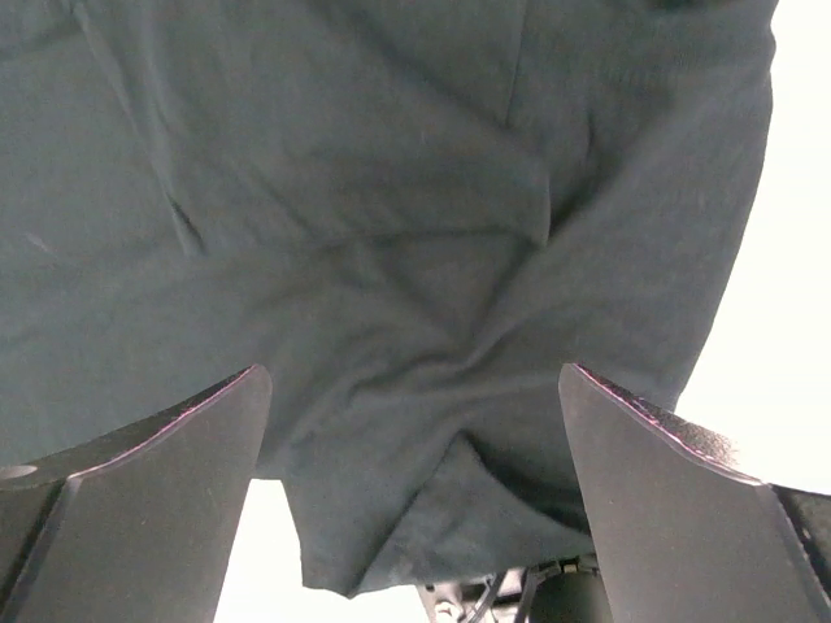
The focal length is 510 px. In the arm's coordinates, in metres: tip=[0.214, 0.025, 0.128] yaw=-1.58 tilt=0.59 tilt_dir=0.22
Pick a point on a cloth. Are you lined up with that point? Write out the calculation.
Cloth: pixel (410, 207)
Going straight down, the gripper lands at: (449, 281)
Error right in the picture ≈ -0.019 m
Error up in the picture ≈ 0.038 m
Picture right, in the arm's axes = (cos(yaw), sin(yaw)) = (cos(-1.58), sin(-1.58)) = (-0.009, -1.000)
Picture up, in the arm's axes = (-sin(yaw), cos(yaw)) = (1.000, -0.009)
Move = error right × picture right + error up × picture up = -0.019 × (-0.009, -1.000) + 0.038 × (1.000, -0.009) = (0.038, 0.019) m
Target = tip + move = (0.214, 0.025) + (0.038, 0.019) = (0.252, 0.044) m
Length of the move = √(0.038² + 0.019²) = 0.042 m
Lined up (within 0.02 m)? 0.042 ≥ 0.02, so no
